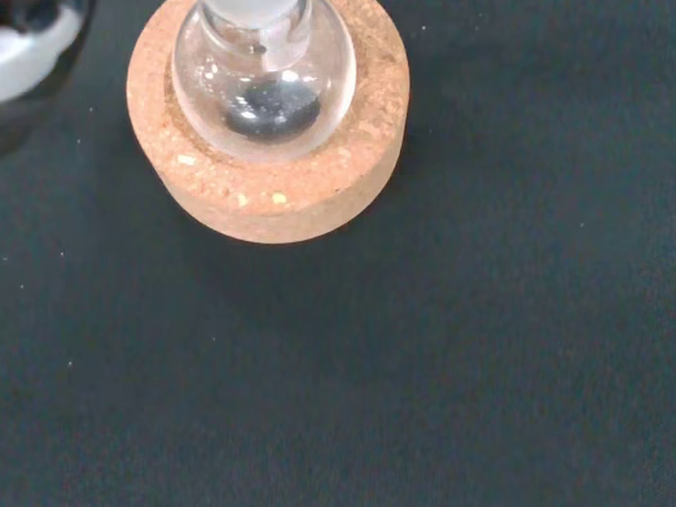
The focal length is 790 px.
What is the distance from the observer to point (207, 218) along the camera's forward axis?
0.228 m

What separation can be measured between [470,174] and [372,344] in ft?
0.197

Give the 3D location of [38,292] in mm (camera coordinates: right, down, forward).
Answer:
(-88, 11, 230)

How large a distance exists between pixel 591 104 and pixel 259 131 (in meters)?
0.106

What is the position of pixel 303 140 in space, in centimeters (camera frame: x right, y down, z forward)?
(-0.9, -3.1, 21.3)

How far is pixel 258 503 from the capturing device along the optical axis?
21.3cm

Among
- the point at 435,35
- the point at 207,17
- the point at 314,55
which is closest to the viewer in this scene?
the point at 207,17

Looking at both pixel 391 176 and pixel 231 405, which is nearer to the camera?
pixel 231 405

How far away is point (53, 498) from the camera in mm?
214

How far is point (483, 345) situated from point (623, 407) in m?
0.040

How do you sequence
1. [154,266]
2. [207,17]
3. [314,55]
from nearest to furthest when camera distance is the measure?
[207,17] < [314,55] < [154,266]

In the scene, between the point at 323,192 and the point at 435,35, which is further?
the point at 435,35

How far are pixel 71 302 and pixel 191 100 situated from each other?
2.74 inches

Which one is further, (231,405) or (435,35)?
(435,35)

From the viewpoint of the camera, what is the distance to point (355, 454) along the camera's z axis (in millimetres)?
217

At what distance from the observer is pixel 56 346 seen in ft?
0.740

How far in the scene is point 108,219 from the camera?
237 mm

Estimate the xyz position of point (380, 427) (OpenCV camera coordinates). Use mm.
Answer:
(11, 48, 219)

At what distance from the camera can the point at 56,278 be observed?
231 mm

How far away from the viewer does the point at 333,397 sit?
22.1 centimetres

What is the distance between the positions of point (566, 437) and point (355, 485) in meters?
0.058

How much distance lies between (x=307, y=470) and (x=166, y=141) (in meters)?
0.097

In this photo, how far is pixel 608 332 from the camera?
0.226 meters
